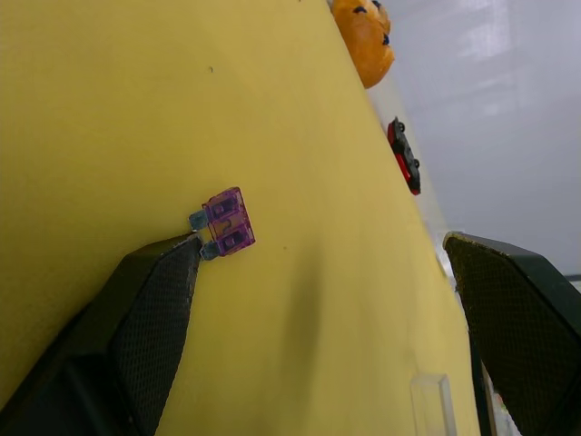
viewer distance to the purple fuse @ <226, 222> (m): 0.10
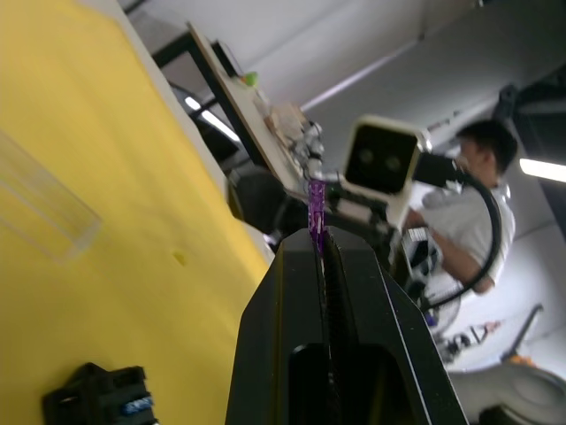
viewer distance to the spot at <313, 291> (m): 0.07
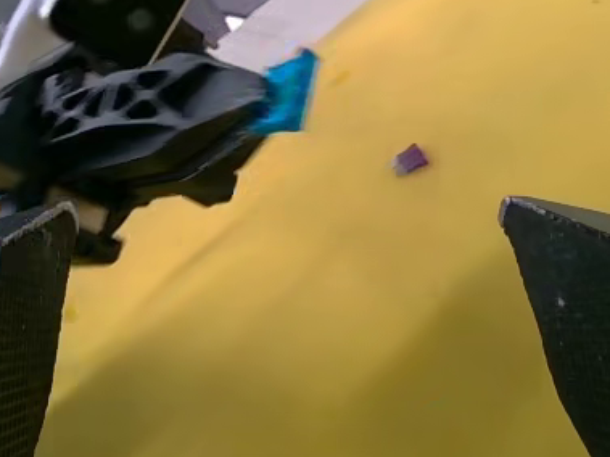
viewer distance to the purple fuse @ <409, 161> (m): 0.36
